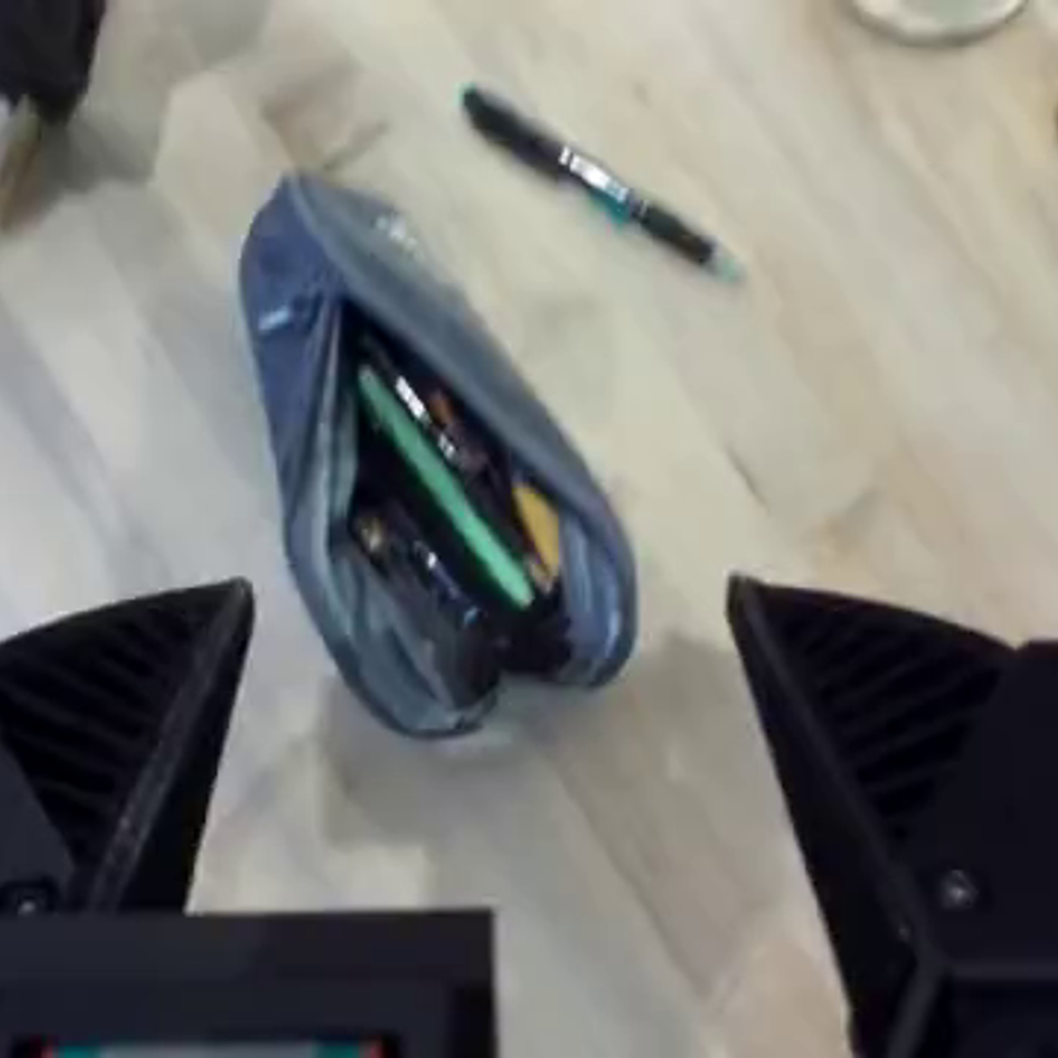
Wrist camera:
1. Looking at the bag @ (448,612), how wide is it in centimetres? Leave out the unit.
9.7
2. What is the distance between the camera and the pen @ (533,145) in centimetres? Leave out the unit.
46.3
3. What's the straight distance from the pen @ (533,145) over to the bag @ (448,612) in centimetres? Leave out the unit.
20.6
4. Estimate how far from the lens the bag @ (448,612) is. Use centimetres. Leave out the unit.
41.8
